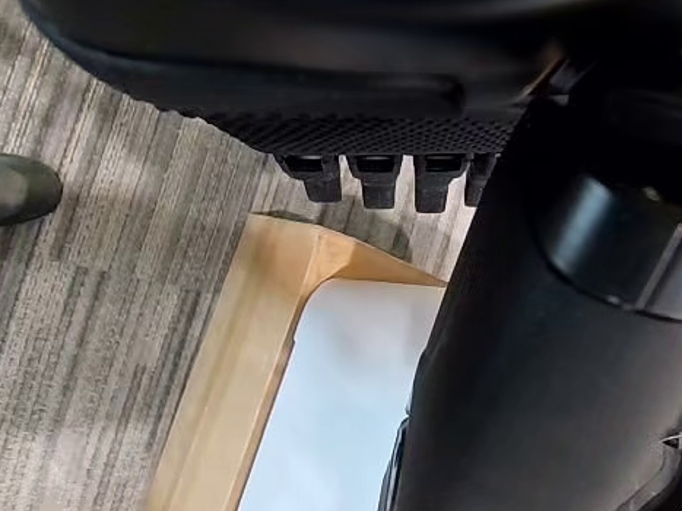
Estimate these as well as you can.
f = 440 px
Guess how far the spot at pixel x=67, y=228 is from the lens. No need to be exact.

approx. 51cm

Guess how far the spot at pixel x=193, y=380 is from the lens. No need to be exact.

approx. 57cm

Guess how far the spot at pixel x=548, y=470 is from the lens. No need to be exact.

approx. 8cm

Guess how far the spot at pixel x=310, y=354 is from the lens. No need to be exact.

approx. 47cm

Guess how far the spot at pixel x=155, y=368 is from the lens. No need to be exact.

approx. 56cm

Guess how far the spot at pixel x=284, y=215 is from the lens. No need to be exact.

approx. 59cm

